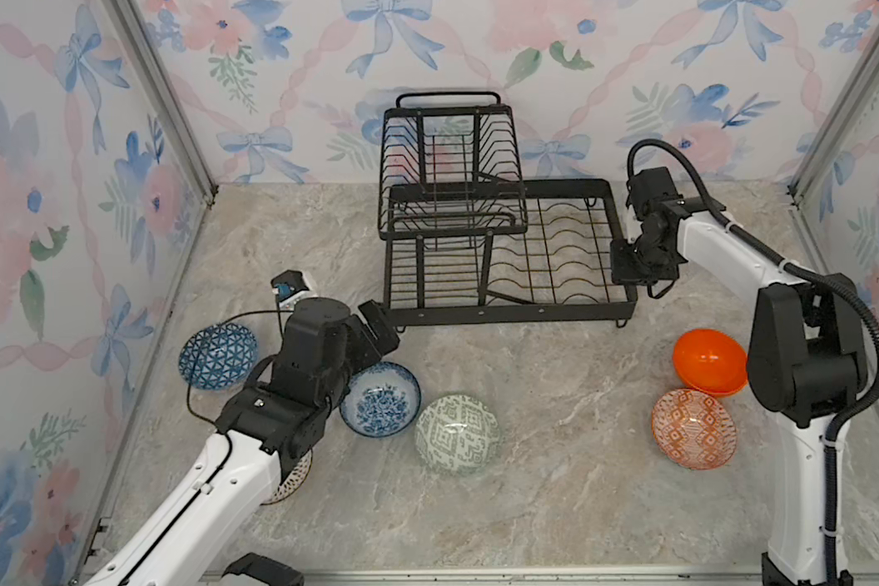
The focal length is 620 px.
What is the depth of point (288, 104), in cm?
111.7
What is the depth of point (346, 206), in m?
1.21
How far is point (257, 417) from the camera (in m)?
0.57
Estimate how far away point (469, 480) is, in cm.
87.3
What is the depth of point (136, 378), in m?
1.03
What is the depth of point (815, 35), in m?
1.01
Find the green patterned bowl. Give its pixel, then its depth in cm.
(456, 434), 90.2 cm
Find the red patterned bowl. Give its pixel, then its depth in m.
(696, 429), 0.900 m
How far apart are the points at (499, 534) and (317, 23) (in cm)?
81.0
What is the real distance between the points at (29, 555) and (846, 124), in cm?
138.5
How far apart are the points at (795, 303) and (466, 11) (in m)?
0.66
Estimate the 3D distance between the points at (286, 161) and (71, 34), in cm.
42.3
